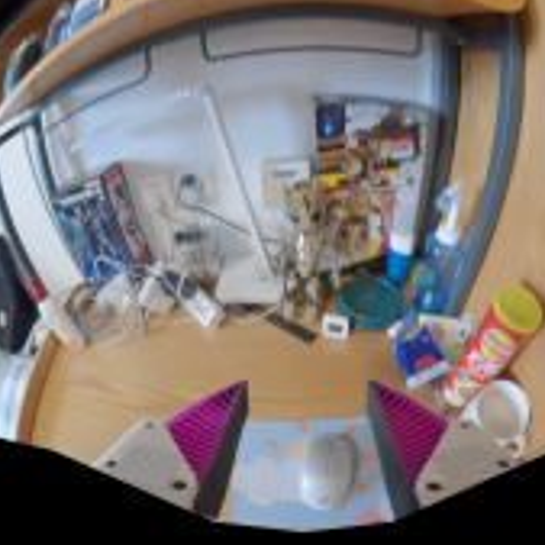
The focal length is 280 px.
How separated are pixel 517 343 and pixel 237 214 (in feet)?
1.795

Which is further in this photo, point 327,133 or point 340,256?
point 340,256

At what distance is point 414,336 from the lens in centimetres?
42.4

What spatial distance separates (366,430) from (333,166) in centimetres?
41.7

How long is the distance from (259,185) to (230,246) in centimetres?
16.6

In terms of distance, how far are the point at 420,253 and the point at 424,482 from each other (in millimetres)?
588

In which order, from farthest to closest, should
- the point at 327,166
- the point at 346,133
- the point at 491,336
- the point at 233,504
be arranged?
1. the point at 327,166
2. the point at 346,133
3. the point at 233,504
4. the point at 491,336

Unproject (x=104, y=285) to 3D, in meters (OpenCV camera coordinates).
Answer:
(-0.439, 0.031, 0.638)

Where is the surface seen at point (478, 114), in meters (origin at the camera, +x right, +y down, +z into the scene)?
(0.315, -0.255, 0.298)

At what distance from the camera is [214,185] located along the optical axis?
1.797 ft

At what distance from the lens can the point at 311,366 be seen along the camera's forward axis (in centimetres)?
44.6

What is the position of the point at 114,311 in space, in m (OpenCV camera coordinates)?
(-0.388, 0.091, 0.604)

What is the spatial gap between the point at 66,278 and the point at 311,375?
855 millimetres

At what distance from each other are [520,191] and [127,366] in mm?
715

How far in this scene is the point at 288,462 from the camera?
32.4cm

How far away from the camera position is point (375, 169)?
1.420 feet

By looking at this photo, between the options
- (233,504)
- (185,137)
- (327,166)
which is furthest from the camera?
(185,137)

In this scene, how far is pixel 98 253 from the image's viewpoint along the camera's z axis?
57.3 centimetres

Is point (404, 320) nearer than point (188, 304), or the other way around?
point (404, 320)

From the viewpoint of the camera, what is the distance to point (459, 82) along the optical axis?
315 mm

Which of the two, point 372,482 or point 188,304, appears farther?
point 188,304

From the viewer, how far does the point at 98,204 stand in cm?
49.3

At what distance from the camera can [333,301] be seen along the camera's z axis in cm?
54.2
